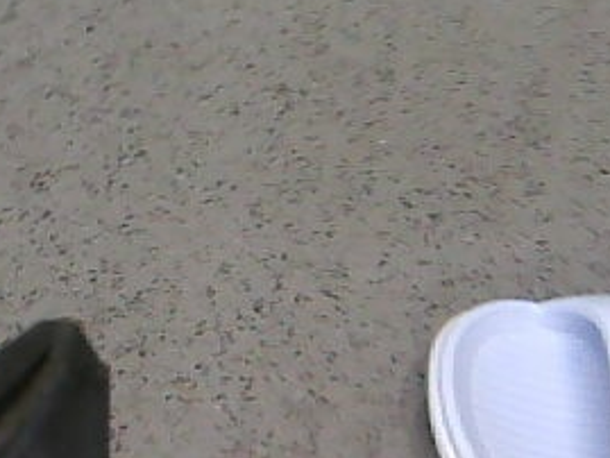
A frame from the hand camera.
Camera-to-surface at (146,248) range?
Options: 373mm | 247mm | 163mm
373mm

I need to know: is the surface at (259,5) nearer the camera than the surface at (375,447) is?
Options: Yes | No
No

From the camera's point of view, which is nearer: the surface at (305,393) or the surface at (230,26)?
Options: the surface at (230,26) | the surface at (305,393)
the surface at (305,393)

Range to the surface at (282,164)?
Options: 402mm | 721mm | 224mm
402mm

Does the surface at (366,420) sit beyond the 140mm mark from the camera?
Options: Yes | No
Yes

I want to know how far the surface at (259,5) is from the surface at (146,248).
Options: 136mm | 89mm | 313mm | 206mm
136mm

